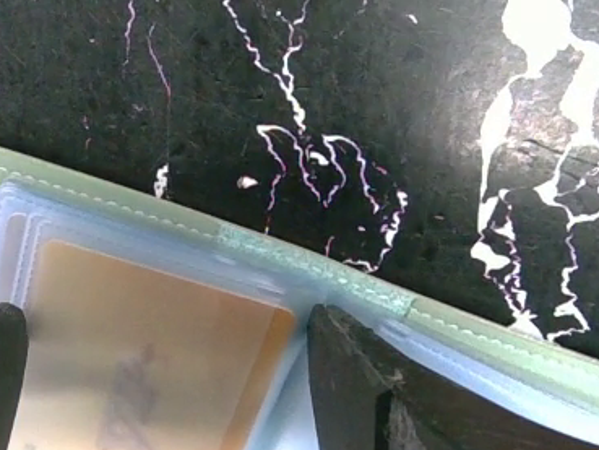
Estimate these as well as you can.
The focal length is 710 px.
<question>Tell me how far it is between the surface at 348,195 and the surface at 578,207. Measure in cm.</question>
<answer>4.4</answer>
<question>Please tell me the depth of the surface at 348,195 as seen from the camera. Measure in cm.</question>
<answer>14.6</answer>
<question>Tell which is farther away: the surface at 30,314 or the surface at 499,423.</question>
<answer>surface at 30,314</answer>
